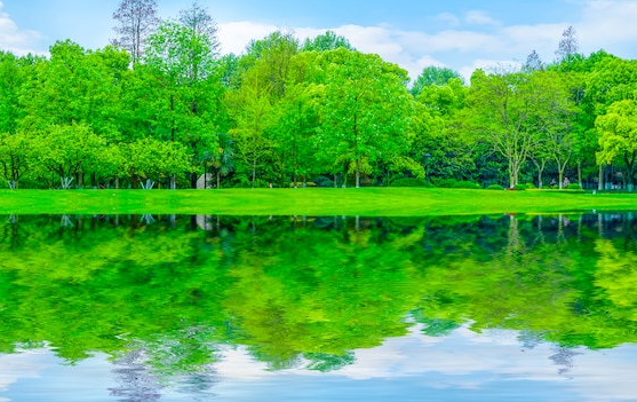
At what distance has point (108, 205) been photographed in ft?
178

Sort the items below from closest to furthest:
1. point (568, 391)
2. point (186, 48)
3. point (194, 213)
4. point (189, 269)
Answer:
point (568, 391) < point (189, 269) < point (194, 213) < point (186, 48)

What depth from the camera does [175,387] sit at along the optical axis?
25.5 feet

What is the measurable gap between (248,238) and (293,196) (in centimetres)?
3493

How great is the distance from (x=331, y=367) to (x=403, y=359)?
0.90 meters

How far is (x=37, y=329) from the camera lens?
10.8m

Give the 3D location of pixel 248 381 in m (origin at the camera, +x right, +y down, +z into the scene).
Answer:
(-0.68, 1.76, 7.98)

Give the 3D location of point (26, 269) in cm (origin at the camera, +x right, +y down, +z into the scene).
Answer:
(-625, 147, 1760)

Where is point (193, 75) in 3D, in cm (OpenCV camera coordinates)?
(-1118, -1128, 7339)

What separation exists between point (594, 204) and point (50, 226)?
41276 millimetres

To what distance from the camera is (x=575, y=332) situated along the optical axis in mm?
10385

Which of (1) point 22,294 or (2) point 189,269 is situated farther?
(2) point 189,269

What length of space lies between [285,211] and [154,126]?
97.0 ft

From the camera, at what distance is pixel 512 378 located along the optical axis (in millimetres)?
8113

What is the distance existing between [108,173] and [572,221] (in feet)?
137

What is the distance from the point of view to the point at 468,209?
170 ft

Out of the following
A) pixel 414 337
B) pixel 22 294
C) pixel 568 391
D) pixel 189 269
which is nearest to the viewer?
pixel 568 391

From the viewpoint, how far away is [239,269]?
1758 cm

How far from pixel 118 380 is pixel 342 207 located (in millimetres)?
45291

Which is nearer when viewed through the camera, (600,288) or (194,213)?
(600,288)

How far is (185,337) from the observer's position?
33.3 ft

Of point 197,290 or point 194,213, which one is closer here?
point 197,290

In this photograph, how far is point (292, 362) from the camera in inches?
346
